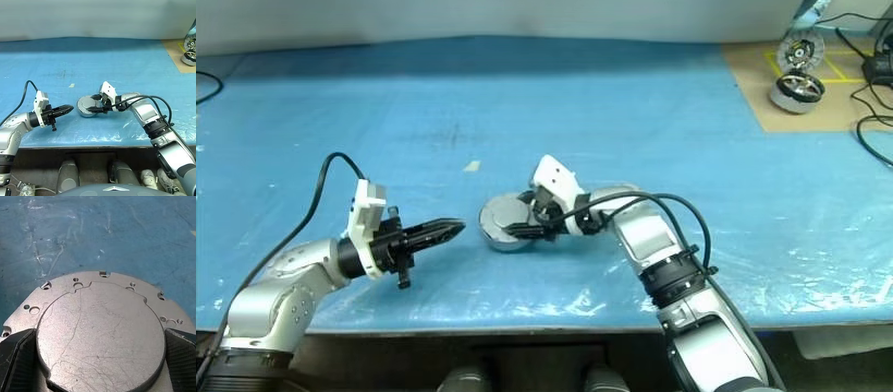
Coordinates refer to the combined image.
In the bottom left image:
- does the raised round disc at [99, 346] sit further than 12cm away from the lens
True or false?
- False
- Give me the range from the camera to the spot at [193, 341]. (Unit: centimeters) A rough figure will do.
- I'd estimate 8cm.
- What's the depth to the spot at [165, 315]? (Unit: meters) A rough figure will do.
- I'd estimate 0.11m.
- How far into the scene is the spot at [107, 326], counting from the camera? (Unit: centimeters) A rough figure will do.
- It's roughly 10cm from the lens.
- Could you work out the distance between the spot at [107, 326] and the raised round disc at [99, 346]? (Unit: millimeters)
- Looks like 10mm.
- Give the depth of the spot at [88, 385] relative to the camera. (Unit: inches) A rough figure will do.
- The depth is 3in.
